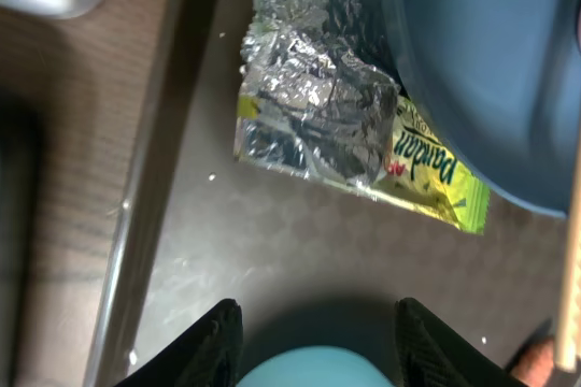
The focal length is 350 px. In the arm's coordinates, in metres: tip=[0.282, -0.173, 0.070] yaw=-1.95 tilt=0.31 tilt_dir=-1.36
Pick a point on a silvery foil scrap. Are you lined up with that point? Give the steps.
Silvery foil scrap: pixel (323, 96)
Going straight down, the gripper lands at: (271, 220)
Error right in the picture ≈ 0.018 m
Error up in the picture ≈ 0.058 m
Picture right, in the arm's axes = (cos(yaw), sin(yaw)) = (cos(-1.95), sin(-1.95)) = (-0.370, -0.929)
Picture up, in the arm's axes = (-sin(yaw), cos(yaw)) = (0.929, -0.370)
Move = error right × picture right + error up × picture up = 0.018 × (-0.370, -0.929) + 0.058 × (0.929, -0.370) = (0.047, -0.038) m
New position = tip + move = (0.282, -0.173) + (0.047, -0.038) = (0.329, -0.211) m
Distance to move = √(0.047² + (-0.038)²) = 0.060 m
Lined up (within 0.02 m)? 0.060 ≥ 0.02, so no
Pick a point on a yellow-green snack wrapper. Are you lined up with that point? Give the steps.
Yellow-green snack wrapper: pixel (430, 184)
Going straight down, the gripper lands at: (271, 220)
Error right in the picture ≈ 0.075 m
Error up in the picture ≈ 0.018 m
Picture right, in the arm's axes = (cos(yaw), sin(yaw)) = (cos(-1.95), sin(-1.95)) = (-0.370, -0.929)
Picture up, in the arm's axes = (-sin(yaw), cos(yaw)) = (0.929, -0.370)
Move = error right × picture right + error up × picture up = 0.075 × (-0.370, -0.929) + 0.018 × (0.929, -0.370) = (-0.011, -0.076) m
New position = tip + move = (0.282, -0.173) + (-0.011, -0.076) = (0.271, -0.249) m
Distance to move = √((-0.011)² + (-0.076)²) = 0.077 m
Lined up (within 0.02 m)? 0.077 ≥ 0.02, so no
